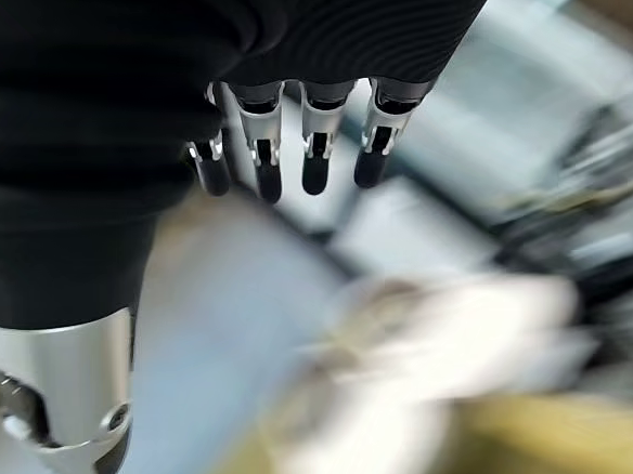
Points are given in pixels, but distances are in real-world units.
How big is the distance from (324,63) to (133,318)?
0.073 m

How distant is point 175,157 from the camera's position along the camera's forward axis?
0.060 m

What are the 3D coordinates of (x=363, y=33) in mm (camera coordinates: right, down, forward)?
(10, -42, 74)

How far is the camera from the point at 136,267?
2.63 inches

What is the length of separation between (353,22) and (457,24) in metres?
0.024

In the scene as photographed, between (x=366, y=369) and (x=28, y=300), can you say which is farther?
(x=366, y=369)

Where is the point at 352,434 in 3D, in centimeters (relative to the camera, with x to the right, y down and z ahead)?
(2.9, 15.9, 27.2)

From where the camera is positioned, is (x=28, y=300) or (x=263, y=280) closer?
(x=28, y=300)

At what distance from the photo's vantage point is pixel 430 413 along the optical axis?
0.274m

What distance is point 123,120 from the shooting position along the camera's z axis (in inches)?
1.95

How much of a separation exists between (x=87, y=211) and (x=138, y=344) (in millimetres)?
634

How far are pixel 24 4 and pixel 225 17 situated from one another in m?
0.025

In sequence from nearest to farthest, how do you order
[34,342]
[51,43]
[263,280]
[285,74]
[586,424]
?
[51,43] < [34,342] < [285,74] < [586,424] < [263,280]

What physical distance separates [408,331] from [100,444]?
0.274m

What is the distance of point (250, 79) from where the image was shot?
0.280 ft

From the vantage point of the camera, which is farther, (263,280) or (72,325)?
(263,280)

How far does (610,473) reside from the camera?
0.234m

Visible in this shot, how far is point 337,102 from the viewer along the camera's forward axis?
0.138 meters

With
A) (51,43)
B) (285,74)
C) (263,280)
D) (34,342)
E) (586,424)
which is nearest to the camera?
(51,43)

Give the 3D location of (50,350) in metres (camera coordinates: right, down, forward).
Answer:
(-0.051, 0.022, 0.063)

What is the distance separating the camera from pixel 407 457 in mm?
253

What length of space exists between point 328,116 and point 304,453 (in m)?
0.266

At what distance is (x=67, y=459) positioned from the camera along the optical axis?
0.238 feet
